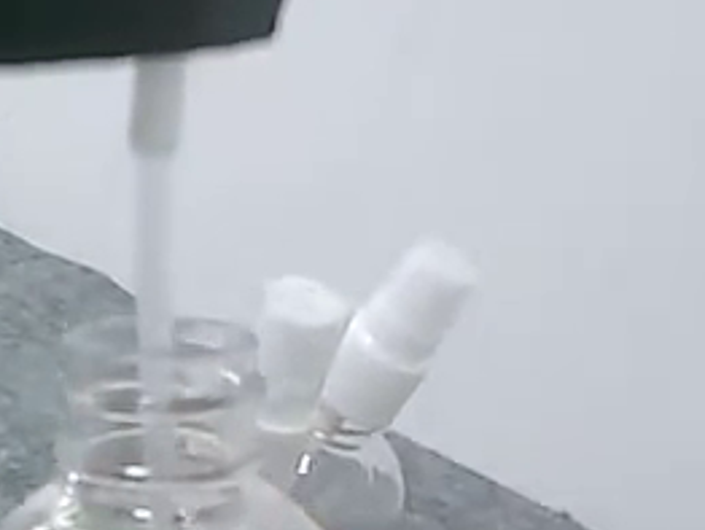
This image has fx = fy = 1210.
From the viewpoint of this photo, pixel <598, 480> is 19 inches away.
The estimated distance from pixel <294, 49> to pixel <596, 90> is 5 inches.
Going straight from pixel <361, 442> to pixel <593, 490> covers 9 inches.
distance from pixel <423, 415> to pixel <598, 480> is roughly 3 inches
